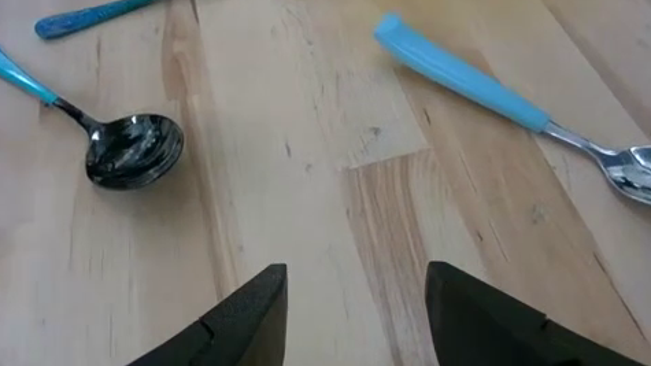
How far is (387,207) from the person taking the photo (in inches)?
7.12

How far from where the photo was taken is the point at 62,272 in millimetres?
176

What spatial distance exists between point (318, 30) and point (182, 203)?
11.5cm

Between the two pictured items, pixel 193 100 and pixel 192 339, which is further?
pixel 193 100

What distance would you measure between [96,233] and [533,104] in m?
0.199

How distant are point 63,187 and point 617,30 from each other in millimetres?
272

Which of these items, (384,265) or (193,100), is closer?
(384,265)

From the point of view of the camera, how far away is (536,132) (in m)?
0.193

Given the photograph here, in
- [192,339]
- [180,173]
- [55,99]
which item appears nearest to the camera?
[192,339]

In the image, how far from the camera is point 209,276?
17.1 centimetres

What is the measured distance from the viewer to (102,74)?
23.1 cm

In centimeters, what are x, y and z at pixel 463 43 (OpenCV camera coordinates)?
(6.8, -6.9, 22.3)

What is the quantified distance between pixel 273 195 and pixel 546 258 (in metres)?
0.109

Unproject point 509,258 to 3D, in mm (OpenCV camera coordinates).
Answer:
(69, 28, 167)

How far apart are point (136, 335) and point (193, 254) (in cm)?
3.6

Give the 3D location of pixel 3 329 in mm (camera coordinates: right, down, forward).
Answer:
(-125, 57, 166)

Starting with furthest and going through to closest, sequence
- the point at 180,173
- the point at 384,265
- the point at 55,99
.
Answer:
the point at 55,99 → the point at 180,173 → the point at 384,265

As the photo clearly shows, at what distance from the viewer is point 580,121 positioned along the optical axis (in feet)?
0.640

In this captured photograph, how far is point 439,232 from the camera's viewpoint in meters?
0.174

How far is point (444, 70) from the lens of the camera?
0.662 ft

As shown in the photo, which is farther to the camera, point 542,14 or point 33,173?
point 542,14

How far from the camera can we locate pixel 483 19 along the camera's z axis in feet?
0.755

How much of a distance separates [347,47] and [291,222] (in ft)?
0.328
